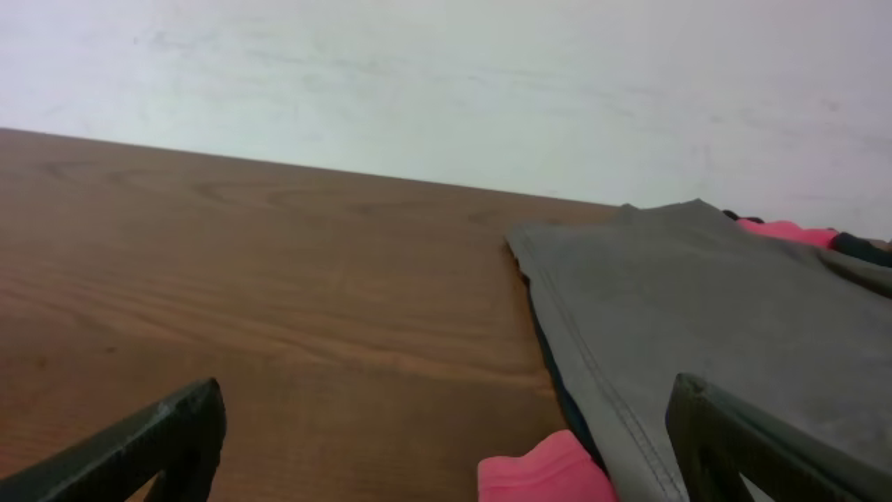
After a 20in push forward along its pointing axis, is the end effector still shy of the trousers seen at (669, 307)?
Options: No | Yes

No

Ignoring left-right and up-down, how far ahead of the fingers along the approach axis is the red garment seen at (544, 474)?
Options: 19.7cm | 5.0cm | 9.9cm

9.9cm

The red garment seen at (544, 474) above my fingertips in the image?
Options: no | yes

no

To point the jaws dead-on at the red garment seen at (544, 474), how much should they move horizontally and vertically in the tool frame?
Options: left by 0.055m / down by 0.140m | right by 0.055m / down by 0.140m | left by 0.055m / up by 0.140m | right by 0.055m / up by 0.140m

right by 0.055m / down by 0.140m

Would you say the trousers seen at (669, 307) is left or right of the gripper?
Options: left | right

right

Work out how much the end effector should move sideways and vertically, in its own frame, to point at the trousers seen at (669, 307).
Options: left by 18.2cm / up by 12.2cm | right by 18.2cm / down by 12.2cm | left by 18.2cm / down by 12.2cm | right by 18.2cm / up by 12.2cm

right by 18.2cm / down by 12.2cm

